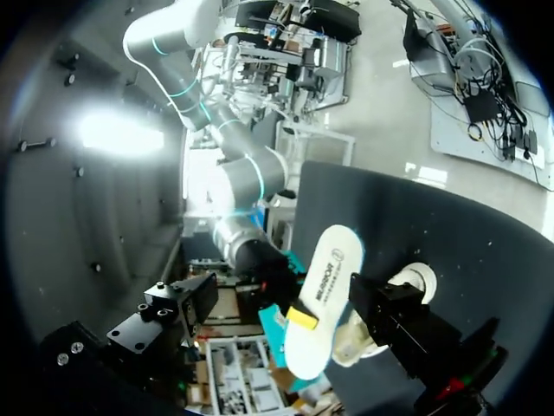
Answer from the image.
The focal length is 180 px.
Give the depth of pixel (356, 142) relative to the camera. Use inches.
56.6 inches
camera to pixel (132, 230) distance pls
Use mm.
2928 millimeters
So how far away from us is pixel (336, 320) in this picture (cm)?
17.2 centimeters
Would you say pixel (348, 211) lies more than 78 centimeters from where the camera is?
No
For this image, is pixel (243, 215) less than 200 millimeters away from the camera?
No
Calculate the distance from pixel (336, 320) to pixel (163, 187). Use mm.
5795 millimeters
